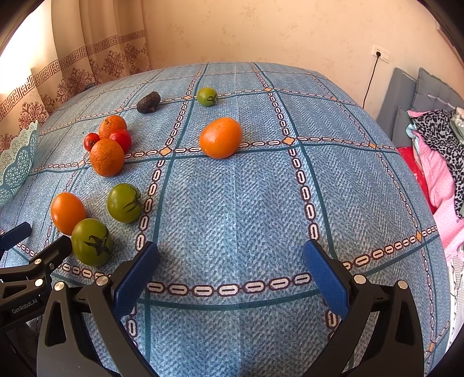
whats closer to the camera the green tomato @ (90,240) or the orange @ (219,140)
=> The green tomato.
